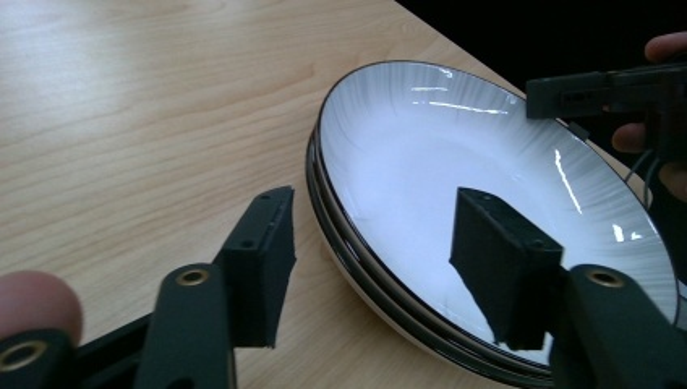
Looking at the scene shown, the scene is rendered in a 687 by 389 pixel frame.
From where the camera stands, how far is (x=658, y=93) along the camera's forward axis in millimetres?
190

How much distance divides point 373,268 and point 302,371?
5.0cm

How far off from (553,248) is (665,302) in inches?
5.87

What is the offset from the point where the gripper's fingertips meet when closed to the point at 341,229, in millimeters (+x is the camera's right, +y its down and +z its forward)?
(-11, 6, 17)

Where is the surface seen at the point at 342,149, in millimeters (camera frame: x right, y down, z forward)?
(0, -22, 173)

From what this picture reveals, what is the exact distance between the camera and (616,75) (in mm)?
201

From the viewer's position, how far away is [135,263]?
13.9cm

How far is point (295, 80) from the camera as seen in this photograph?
0.251 metres

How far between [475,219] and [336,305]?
0.087 meters

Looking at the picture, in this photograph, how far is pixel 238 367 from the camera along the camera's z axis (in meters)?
0.127

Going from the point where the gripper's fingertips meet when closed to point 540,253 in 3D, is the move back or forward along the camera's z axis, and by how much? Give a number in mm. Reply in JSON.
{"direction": "back", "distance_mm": 44}

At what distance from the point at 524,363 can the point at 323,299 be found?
0.082m

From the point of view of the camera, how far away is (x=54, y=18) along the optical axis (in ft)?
0.696

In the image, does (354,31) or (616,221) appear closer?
(616,221)

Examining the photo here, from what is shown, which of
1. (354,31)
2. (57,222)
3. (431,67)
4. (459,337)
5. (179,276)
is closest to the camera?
(179,276)

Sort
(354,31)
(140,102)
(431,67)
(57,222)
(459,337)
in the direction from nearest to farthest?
(459,337) → (57,222) → (140,102) → (431,67) → (354,31)

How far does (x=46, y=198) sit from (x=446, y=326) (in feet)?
0.539

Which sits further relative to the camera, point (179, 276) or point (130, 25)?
point (130, 25)

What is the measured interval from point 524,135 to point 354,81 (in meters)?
0.122

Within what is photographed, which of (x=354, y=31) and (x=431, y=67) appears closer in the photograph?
(x=431, y=67)

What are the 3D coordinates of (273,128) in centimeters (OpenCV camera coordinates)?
(-4.1, -3.9, 21.2)

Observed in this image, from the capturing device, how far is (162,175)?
16.7 cm

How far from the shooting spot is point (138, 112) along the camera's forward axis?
7.35 inches

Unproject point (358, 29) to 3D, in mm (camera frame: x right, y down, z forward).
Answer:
(16, -158, 336)

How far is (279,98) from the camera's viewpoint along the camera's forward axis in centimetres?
23.2

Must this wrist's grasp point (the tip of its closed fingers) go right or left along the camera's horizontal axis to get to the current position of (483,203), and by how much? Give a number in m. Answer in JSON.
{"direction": "right", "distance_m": 0.025}

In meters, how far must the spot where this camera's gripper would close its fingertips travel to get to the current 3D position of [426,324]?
0.044
